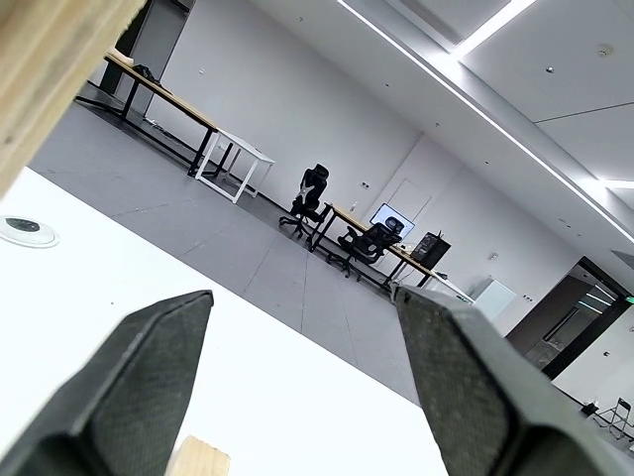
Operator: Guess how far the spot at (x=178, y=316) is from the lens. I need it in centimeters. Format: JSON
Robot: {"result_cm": 7.6}
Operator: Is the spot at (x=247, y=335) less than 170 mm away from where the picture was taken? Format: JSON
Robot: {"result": false}
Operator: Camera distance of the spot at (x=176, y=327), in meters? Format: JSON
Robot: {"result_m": 0.075}
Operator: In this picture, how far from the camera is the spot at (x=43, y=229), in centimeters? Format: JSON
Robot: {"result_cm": 32.8}
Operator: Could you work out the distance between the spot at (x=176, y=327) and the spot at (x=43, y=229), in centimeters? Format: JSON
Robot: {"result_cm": 36.7}
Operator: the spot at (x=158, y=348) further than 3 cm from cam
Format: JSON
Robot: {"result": true}
